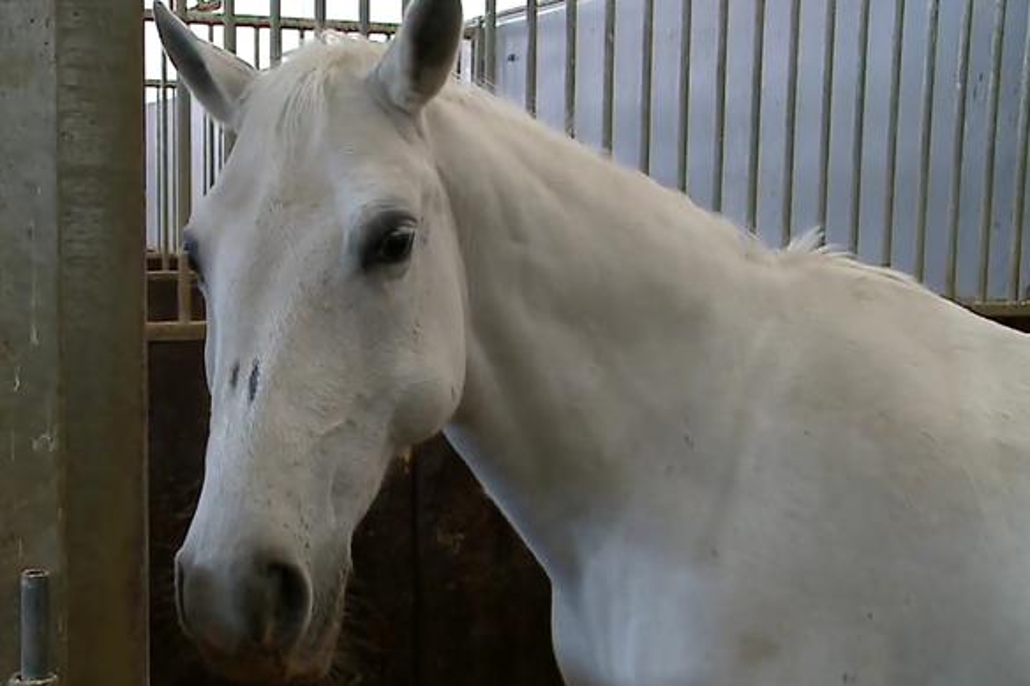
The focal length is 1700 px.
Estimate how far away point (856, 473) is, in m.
1.936
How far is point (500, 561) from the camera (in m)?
3.084
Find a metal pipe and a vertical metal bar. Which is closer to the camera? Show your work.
Metal pipe: pixel (36, 625), depth ≈ 162.7 cm
Vertical metal bar: pixel (184, 193), depth ≈ 261.2 cm
Compare the depths: 162.7 < 261.2
Closer to the camera: metal pipe
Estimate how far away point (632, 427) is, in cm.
201.0
